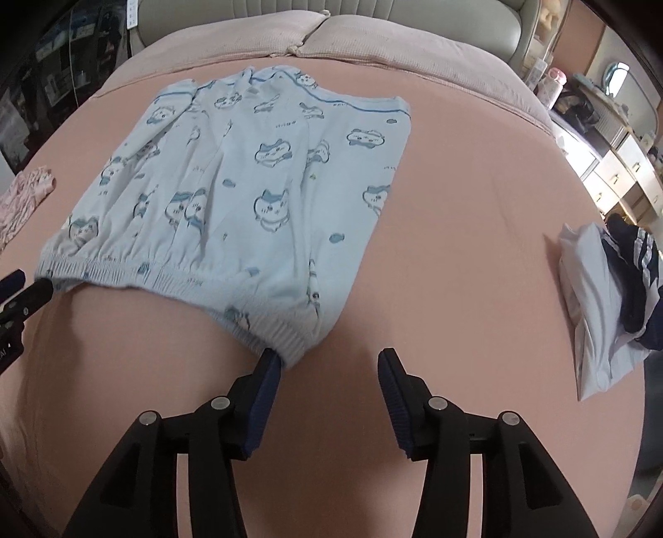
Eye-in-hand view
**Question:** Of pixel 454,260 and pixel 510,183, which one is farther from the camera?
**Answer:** Pixel 510,183.

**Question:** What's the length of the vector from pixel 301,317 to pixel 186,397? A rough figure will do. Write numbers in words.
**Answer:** Nine centimetres.

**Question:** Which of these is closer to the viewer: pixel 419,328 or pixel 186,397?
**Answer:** Pixel 186,397.

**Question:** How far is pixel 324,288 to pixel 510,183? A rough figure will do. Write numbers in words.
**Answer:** Twenty-seven centimetres.

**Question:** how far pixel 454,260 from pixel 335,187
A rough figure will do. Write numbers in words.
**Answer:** Eleven centimetres.

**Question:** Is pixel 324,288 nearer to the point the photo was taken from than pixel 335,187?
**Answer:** Yes.

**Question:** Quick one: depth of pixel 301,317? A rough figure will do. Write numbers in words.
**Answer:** Fifteen centimetres.

